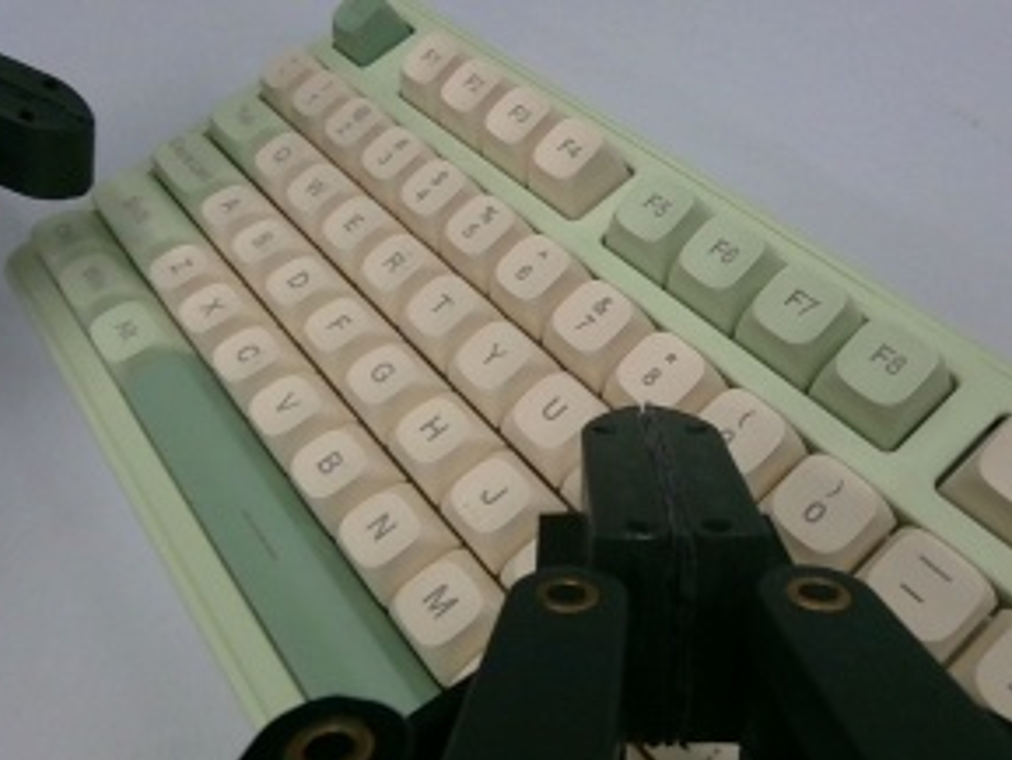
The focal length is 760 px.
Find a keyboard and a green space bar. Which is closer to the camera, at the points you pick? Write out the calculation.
Keyboard: at (404, 271), depth ≈ 17.0 cm
Green space bar: at (337, 639), depth ≈ 13.0 cm
Comparison: 13.0 < 17.0
Closer to the camera: green space bar
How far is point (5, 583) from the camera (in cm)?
18.0
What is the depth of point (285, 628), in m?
0.134
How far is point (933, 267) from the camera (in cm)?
18.7
